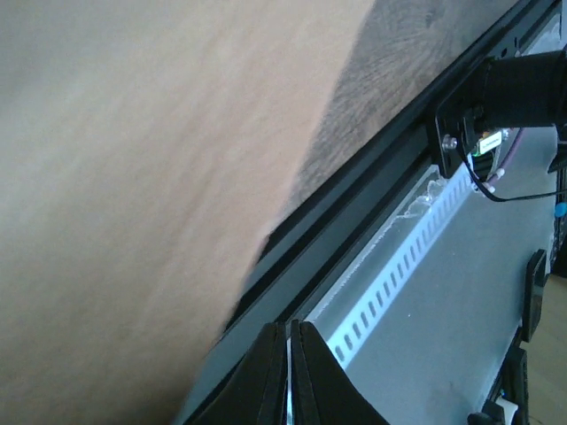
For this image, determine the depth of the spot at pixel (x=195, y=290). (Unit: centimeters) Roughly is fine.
17 centimeters.
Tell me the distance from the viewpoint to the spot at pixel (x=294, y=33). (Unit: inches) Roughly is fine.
About 7 inches from the camera.
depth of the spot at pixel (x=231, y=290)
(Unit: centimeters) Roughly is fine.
18 centimeters or so.
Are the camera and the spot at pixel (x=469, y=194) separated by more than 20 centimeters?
yes
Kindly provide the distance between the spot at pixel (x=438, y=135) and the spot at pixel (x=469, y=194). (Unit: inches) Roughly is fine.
Approximately 5 inches.
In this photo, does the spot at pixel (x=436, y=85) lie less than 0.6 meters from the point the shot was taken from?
yes
